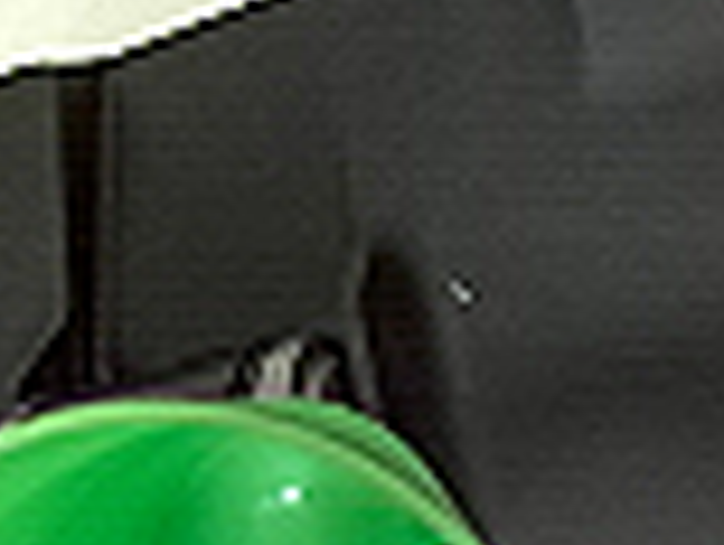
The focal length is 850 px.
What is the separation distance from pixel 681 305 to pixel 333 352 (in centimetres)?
15.8

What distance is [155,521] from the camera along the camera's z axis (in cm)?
16.2

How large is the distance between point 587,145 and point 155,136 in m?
0.294

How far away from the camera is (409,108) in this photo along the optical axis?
44.8cm

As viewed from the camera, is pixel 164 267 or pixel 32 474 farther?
pixel 164 267

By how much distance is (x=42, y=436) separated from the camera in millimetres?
137

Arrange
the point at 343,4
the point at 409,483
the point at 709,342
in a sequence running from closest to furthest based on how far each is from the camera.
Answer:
the point at 409,483, the point at 709,342, the point at 343,4

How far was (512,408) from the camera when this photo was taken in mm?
402

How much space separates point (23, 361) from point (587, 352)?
33.6 centimetres

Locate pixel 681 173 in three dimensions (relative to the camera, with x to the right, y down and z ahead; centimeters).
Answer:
(14.9, -4.7, 39.7)

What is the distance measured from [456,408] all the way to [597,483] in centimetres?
7.0

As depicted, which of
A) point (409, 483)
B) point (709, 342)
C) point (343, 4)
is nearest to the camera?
point (409, 483)

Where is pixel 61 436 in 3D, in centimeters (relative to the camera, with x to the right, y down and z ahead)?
(-4.9, 2.7, 13.9)

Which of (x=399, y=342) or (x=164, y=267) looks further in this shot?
(x=164, y=267)

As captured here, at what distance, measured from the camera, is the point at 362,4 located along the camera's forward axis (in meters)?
0.469

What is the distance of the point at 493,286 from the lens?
41.6cm

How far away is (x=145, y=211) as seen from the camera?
552 millimetres

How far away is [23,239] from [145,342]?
107mm

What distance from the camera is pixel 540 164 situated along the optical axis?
42.0 cm

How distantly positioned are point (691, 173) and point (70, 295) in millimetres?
361

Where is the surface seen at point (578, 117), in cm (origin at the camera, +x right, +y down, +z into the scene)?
(10.7, -7.7, 41.8)

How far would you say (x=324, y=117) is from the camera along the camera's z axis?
504mm

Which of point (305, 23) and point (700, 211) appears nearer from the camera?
point (700, 211)
